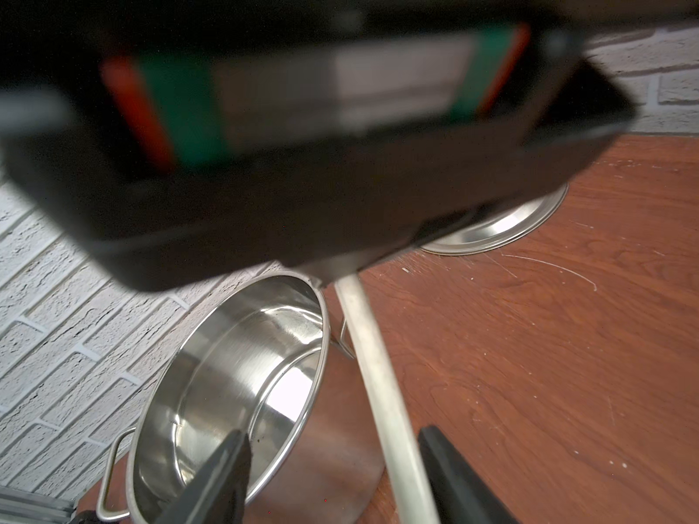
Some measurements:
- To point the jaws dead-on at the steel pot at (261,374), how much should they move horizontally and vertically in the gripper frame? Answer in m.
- 0.113 meters left and 0.248 meters down
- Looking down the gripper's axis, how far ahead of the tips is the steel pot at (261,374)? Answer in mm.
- ~271 millimeters
